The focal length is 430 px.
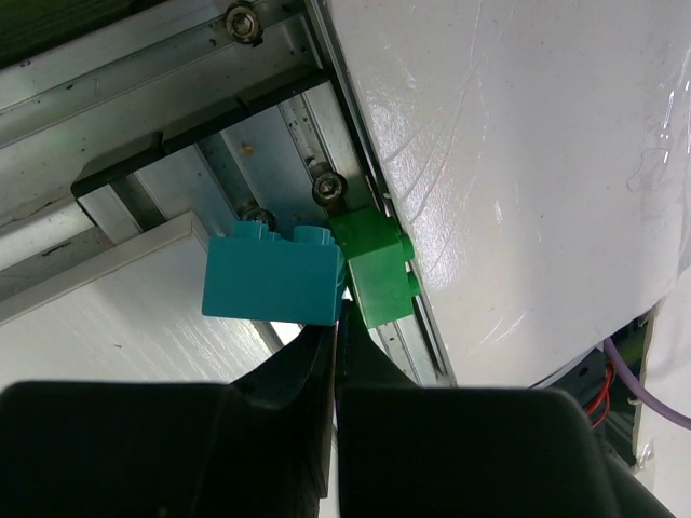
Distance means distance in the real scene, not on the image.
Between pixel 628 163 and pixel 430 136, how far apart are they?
9.5 cm

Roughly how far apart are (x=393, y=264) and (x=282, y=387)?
0.076 metres

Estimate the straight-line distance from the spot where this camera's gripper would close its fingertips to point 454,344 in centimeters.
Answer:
5.8

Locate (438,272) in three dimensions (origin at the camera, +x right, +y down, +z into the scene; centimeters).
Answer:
(3.1, 0.6, 15.7)

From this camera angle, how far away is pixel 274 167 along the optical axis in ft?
0.481

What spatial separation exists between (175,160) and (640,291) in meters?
0.221

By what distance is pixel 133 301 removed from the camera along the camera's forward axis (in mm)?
131

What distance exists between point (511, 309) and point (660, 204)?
8.4 cm

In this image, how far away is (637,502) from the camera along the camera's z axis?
0.740 ft

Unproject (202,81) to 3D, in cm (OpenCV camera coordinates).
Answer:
(-5.5, -6.3, 15.3)

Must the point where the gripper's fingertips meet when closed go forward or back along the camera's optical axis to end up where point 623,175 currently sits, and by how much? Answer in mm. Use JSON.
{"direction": "forward", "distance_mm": 22}

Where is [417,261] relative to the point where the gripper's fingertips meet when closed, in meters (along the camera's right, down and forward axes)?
(0.028, -0.017, 0.003)

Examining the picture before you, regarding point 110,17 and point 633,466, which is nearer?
point 110,17

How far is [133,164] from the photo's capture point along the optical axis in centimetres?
13.1

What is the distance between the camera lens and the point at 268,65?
15.7cm

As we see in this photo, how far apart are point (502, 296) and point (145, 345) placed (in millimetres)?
136

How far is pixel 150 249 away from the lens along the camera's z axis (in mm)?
127

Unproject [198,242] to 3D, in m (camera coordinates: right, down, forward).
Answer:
(-0.048, -0.004, 0.130)

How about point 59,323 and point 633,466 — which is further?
point 633,466

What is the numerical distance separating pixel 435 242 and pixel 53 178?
5.43 inches

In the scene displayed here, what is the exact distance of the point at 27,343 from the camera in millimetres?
125

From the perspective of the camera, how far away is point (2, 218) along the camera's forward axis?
0.147m

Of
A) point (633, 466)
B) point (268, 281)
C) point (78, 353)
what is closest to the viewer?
point (268, 281)

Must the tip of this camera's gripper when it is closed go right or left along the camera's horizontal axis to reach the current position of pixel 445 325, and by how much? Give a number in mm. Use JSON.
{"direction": "right", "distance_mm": 42}

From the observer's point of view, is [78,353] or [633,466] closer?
[78,353]

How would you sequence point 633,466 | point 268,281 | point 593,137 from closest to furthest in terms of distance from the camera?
point 268,281
point 593,137
point 633,466

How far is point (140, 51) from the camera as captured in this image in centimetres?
14.5
